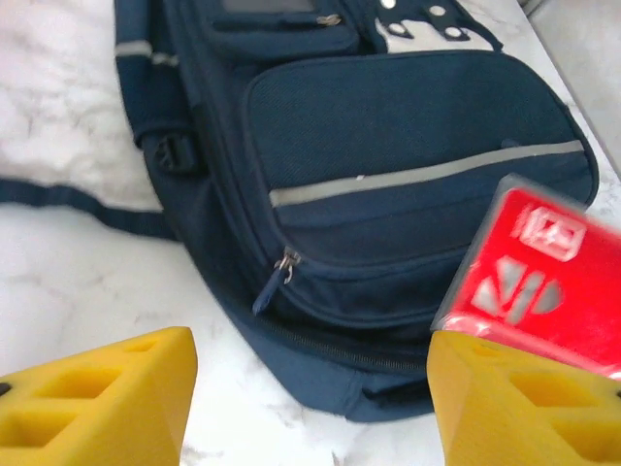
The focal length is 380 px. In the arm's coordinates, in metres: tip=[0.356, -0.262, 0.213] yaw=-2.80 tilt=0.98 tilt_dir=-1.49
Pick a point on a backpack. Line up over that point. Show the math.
Backpack: pixel (326, 167)
Where the gripper would land: (213, 379)
Offset right in the image ~ 0.044 m
Offset up in the image ~ 0.123 m
Image right, in the arm's axes = (cos(yaw), sin(yaw)) = (cos(-2.80), sin(-2.80)) = (-0.942, -0.335)
Image up, in the arm's axes = (-sin(yaw), cos(yaw)) = (0.335, -0.942)
Move = offset right * image right + offset up * image up = 0.044 * (-0.942, -0.335) + 0.123 * (0.335, -0.942) = (0.000, -0.131) m
New position = tip + move = (0.356, -0.262) + (0.000, -0.131) = (0.356, -0.393) m
Length of the move = sqrt(0.000**2 + (-0.131)**2) = 0.131 m
Already lined up (within 0.02 m)? 0.131 >= 0.02, so no
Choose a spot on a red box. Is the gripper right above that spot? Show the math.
Red box: pixel (536, 288)
Where the gripper would land: (213, 379)
Offset right in the image ~ 0.115 m
Offset up in the image ~ 0.033 m
Image right, in the arm's axes = (cos(yaw), sin(yaw)) = (cos(-2.80), sin(-2.80)) = (-0.942, -0.335)
Image up, in the arm's axes = (-sin(yaw), cos(yaw)) = (0.335, -0.942)
Move = offset right * image right + offset up * image up = 0.115 * (-0.942, -0.335) + 0.033 * (0.335, -0.942) = (-0.097, -0.070) m
New position = tip + move = (0.356, -0.262) + (-0.097, -0.070) = (0.259, -0.332) m
Length of the move = sqrt((-0.097)**2 + (-0.070)**2) = 0.120 m
Lined up (within 0.02 m)? 0.120 >= 0.02, so no
